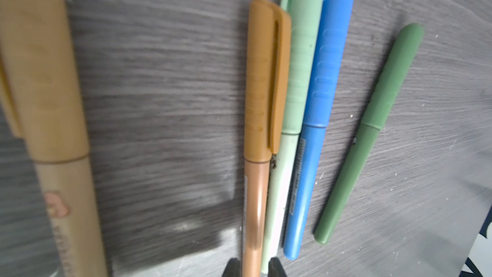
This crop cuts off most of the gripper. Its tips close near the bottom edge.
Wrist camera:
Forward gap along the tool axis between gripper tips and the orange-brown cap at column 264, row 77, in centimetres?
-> 1.9 cm
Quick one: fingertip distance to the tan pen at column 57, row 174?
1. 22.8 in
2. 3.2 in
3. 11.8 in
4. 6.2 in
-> 2.
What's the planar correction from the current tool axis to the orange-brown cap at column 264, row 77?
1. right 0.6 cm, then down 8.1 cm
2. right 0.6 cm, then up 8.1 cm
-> 2.
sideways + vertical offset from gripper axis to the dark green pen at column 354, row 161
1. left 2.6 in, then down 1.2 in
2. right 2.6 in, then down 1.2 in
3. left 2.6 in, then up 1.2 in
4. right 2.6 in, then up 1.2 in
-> 4.
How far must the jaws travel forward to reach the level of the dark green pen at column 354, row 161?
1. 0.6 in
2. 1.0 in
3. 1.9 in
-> 3.
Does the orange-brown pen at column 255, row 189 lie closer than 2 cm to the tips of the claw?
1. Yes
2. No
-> 2.
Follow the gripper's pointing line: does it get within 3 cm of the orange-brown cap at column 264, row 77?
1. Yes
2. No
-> 2.
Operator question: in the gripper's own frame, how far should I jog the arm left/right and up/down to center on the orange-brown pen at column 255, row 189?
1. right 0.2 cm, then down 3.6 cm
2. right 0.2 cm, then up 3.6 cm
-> 2.
